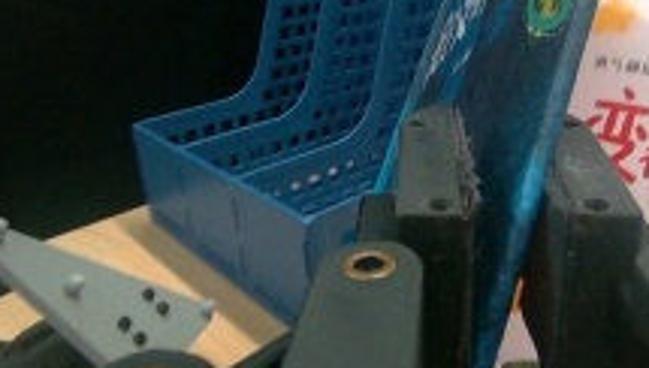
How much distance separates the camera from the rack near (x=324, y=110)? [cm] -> 57.6
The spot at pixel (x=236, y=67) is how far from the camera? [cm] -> 145.1
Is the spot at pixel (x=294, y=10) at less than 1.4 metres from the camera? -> yes
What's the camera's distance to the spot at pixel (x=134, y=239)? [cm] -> 58.0
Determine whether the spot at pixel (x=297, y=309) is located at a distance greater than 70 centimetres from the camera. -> no
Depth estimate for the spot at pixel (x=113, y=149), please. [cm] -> 133.9
